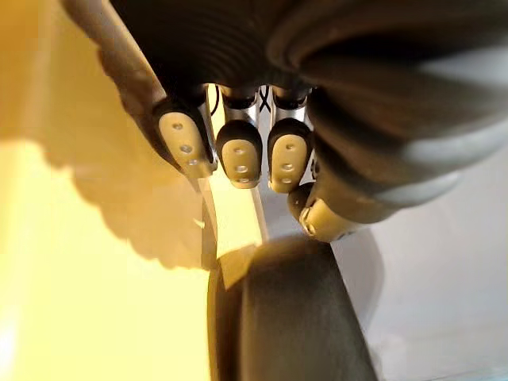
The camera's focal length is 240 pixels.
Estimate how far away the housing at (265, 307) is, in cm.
11.1
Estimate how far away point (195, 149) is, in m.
0.105
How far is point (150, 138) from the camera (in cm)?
10.4
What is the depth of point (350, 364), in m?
0.098
